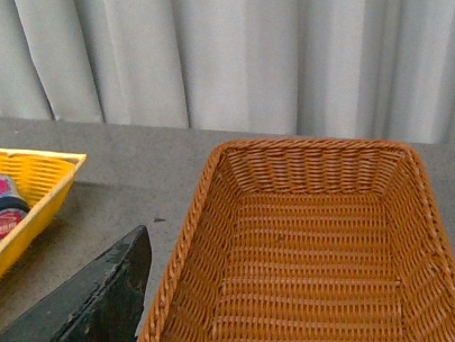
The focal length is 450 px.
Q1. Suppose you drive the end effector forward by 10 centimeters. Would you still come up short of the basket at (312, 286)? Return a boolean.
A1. True

